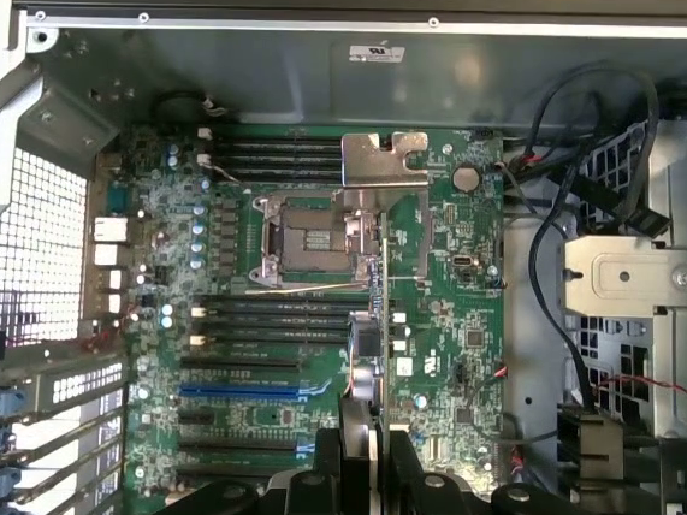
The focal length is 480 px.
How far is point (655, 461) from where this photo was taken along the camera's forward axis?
0.906 feet

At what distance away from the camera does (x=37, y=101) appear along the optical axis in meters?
0.235

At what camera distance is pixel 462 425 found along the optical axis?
1.152ft

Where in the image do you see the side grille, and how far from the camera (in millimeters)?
[34,248], 269 millimeters

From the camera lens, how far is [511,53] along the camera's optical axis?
0.249 metres

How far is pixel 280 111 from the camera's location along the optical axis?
35.2cm

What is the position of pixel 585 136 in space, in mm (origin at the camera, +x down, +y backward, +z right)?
(-93, -368, 185)

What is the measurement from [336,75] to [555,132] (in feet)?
0.604

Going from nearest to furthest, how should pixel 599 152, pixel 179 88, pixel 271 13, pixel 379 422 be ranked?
1. pixel 379 422
2. pixel 271 13
3. pixel 179 88
4. pixel 599 152

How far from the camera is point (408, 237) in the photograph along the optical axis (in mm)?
364

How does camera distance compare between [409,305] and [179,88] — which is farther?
[409,305]

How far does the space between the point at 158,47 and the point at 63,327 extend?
186 mm

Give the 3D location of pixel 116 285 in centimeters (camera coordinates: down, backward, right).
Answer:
(2.1, -34.4, -16.9)

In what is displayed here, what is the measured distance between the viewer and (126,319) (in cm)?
35.1

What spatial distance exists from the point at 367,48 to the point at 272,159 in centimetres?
13.3

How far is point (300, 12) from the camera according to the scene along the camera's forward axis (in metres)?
0.225

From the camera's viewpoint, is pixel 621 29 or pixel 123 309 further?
pixel 123 309

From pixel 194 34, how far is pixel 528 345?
314 mm
